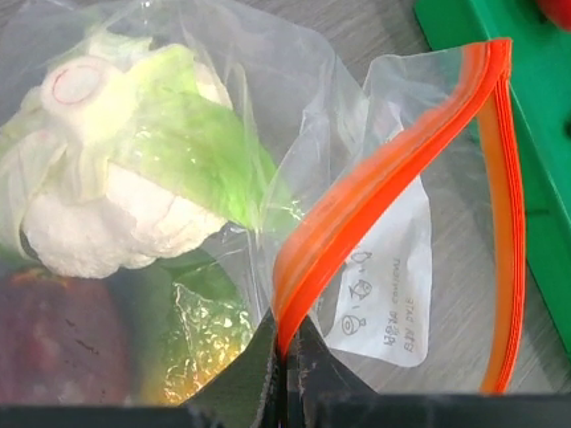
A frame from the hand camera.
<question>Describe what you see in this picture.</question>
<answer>An open clear plastic bag with an orange zip edge lies on a grey surface with a cauliflower and other produce showing through clear plastic, beside a green object, with a dark gripper at the bottom.</answer>
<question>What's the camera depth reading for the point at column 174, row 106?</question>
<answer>22cm.</answer>
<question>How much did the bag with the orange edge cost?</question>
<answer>Can't tell from the photo.</answer>
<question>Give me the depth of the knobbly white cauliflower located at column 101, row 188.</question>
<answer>20cm.</answer>
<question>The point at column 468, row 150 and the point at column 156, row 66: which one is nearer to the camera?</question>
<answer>The point at column 156, row 66.</answer>
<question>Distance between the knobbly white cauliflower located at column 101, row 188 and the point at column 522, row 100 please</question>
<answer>27cm.</answer>
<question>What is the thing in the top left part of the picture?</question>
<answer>A cauliflower with green leaves.</answer>
